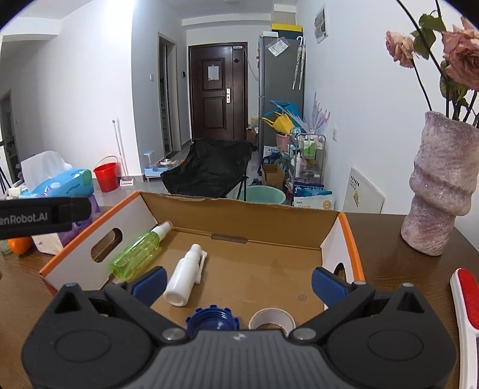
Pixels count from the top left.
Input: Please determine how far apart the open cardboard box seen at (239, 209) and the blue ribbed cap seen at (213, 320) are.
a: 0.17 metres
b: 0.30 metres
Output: a
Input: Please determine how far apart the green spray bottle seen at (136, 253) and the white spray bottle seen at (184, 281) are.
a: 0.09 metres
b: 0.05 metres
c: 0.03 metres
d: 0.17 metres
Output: a
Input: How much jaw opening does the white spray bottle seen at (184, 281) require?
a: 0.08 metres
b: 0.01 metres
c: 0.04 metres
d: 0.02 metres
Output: c
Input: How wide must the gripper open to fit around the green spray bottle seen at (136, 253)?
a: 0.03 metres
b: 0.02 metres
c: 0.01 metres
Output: a
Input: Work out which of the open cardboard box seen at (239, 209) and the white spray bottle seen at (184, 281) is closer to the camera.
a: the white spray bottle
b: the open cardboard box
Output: a
